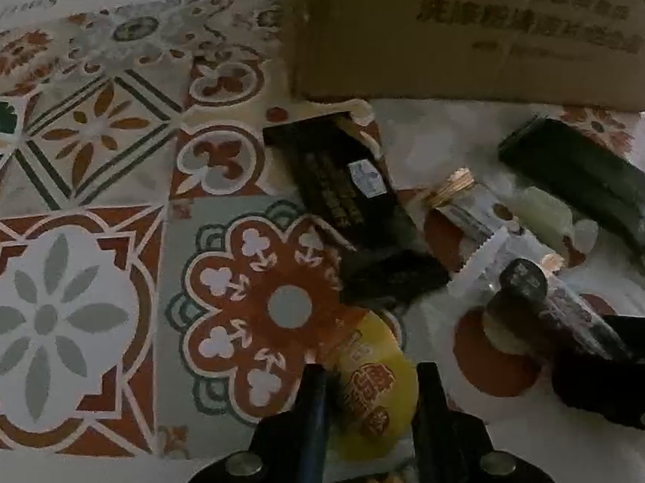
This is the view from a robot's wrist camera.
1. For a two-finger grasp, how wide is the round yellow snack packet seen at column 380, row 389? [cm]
1.9 centimetres
